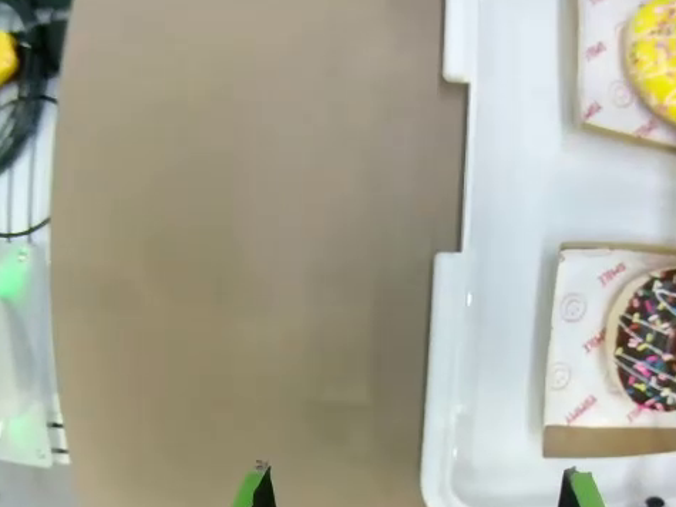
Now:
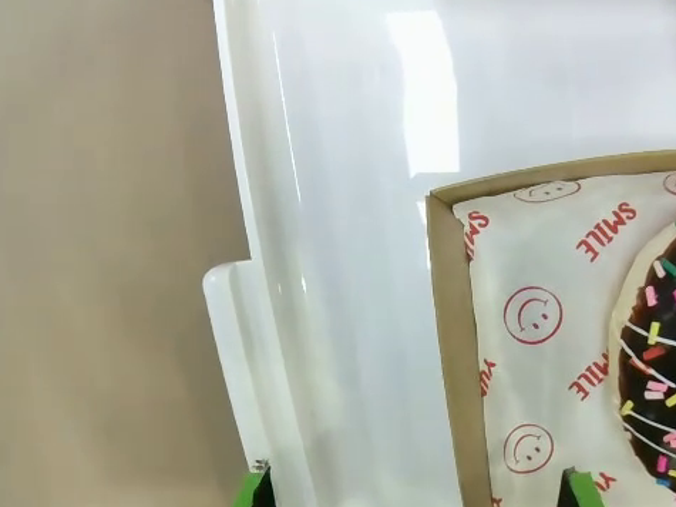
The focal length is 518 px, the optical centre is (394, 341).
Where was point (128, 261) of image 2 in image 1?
[353, 235]
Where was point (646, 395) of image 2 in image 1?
[628, 344]
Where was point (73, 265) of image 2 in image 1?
[303, 227]
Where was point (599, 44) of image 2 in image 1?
[625, 188]
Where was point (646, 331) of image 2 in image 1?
[631, 316]
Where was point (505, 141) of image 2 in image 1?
[577, 224]
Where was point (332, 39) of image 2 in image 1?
[512, 152]
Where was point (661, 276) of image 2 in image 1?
[640, 295]
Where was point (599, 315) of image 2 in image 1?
[601, 312]
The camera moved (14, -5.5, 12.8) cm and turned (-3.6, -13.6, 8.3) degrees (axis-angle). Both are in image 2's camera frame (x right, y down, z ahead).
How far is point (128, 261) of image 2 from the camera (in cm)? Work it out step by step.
Same point in image 1: (353, 235)
Lens distortion: too large to triangulate
Estimated depth: about 18.0 cm
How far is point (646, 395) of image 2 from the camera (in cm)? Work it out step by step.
Same point in image 1: (628, 344)
Lens distortion: too large to triangulate
Estimated depth: about 12.4 cm
